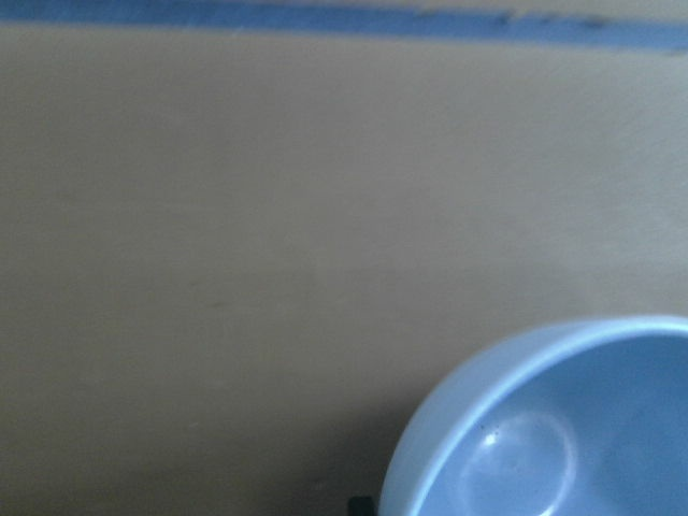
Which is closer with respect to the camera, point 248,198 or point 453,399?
point 453,399

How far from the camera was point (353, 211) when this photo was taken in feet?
0.622

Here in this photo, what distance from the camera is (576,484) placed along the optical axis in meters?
0.186

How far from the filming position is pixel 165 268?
0.178 meters

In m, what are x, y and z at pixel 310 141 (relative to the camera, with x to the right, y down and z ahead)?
(-0.013, -0.046, 0.191)

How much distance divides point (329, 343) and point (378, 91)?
3.87 inches

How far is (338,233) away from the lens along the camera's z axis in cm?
18.8

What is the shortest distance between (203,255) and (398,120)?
9.0cm

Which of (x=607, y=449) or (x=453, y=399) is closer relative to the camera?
(x=453, y=399)

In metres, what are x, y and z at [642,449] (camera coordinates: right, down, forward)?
(0.106, 0.068, 0.178)

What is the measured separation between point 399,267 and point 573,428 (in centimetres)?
8.7

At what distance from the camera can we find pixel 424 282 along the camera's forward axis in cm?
19.2

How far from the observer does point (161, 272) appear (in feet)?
0.584

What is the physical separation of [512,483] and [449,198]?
10.8cm

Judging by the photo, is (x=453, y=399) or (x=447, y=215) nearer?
(x=453, y=399)

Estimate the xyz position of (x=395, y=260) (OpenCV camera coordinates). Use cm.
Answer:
(1.9, 0.0, 19.1)

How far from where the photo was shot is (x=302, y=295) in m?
0.184

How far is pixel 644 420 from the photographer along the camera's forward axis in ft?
0.576

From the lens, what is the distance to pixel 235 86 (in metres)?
0.183
